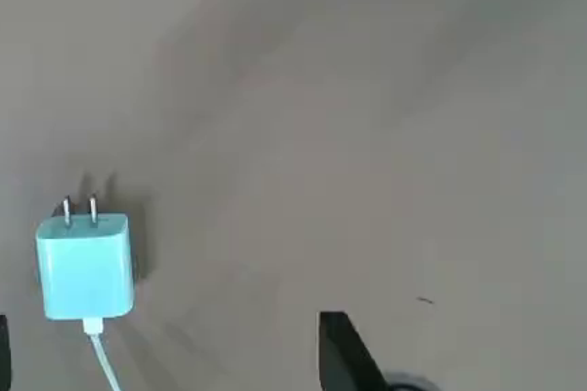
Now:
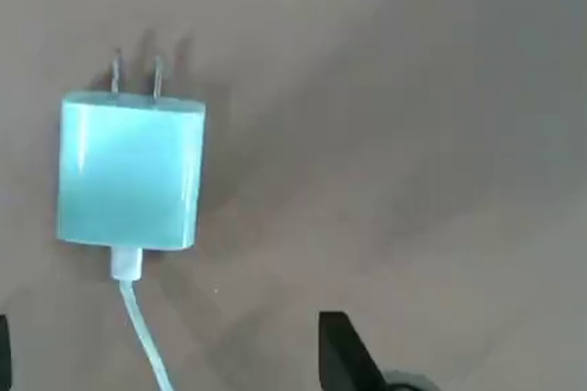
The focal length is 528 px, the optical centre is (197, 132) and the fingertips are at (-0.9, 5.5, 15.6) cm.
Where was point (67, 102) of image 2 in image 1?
[38, 238]
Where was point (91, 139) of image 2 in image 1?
[57, 258]
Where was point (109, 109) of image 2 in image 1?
[65, 240]
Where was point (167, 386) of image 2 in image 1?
out of view
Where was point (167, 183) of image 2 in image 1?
[110, 278]
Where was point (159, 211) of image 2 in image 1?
[108, 294]
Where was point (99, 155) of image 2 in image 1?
[64, 267]
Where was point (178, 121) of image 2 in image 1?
[109, 241]
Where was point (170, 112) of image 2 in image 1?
[103, 236]
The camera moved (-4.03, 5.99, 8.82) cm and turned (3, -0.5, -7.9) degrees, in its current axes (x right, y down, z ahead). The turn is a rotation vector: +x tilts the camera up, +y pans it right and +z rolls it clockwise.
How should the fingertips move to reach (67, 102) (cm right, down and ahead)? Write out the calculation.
Same point in image 1: (38, 238)
Lens distortion: small
With the camera's turn undone = (38, 238) rotated by (-3, 0.5, 7.9) degrees = (26, 244)
Parallax in y = 244 - 102 = 142 px
Pixels from centre = 244 - 132 = 112 px
Depth = (focal length · move down - pixels from centre · move ahead) / parallax = (528 · 5.99 - 112 · 8.82) / 142 = (3162.72 - 987.84) / 142 = 2174.88 / 142 = 15.3 cm
Right of the camera = (x - centre x) · depth / focal length = (67 - 197) · 15.3 / 528 = -3.8 cm
Down from the camera = (y - centre y) · depth / focal length = (102 - 132) · 15.3 / 528 = -0.9 cm
Offset = (right, down, depth) - fingertips = (-3.8, -0.9, 15.3) - (-0.9, 5.5, 15.6) = (-2.9, -6.4, -0.3) cm
Between the fingers? no
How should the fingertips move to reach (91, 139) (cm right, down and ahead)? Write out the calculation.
Same point in image 1: (57, 258)
Lens distortion: small
With the camera's turn undone = (57, 258) rotated by (-3, 0.5, 7.9) degrees = (42, 267)
Parallax in y = 267 - 139 = 128 px
Pixels from centre = 267 - 132 = 135 px
Depth = (focal length · move down - pixels from centre · move ahead) / parallax = (528 · 5.99 - 135 · 8.82) / 128 = (3162.72 - 1190.7) / 128 = 1972.02 / 128 = 15.4 cm
Right of the camera = (x - centre x) · depth / focal length = (91 - 197) · 15.4 / 528 = -3.1 cm
Down from the camera = (y - centre y) · depth / focal length = (139 - 132) · 15.4 / 528 = 0.2 cm
Offset = (right, down, depth) - fingertips = (-3.1, 0.2, 15.4) - (-0.9, 5.5, 15.6) = (-2.2, -5.3, -0.2) cm
Between the fingers? no
